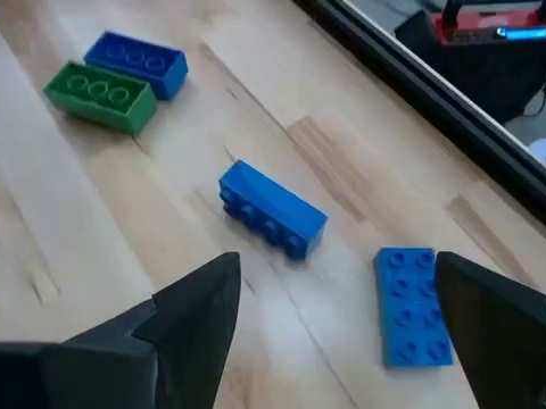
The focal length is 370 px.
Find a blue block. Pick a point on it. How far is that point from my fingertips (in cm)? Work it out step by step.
Where the fingertips would meet: at (335, 269), depth ≈ 10.9 cm
Blue block: at (276, 215), depth ≈ 20.6 cm
Ahead = object depth - fingertip depth = 20.6 - 10.9 = 9.7 cm
Right of the fingertips ≈ -2.3 cm
Down from the fingertips ≈ -1.4 cm
Total distance = √(ahead² + right² + down²) = √(9.7² + (-2.3)² + (-1.4)²) = 10.1 cm
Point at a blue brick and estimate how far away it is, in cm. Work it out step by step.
Pixel: (415, 339)
Edges: (407, 248), (418, 366)
Span in pixels = √((418 - 407)² + (366 - 248)²) = 119 px
True span ≈ 6.4 cm
Distance from the camera = focal length · true span / span in pixels = 370 · 6.4 / 119 = 19.9 cm
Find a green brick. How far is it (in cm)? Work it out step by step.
Pixel: (105, 97)
Edges: (53, 79), (152, 112)
Span in pixels = √((152 - 53)² + (112 - 79)²) = 104 px
True span ≈ 6.9 cm
Distance from the camera = focal length · true span / span in pixels = 370 · 6.9 / 104 = 24.5 cm
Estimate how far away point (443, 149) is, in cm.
27.6
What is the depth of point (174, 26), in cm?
31.9
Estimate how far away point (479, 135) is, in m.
0.263
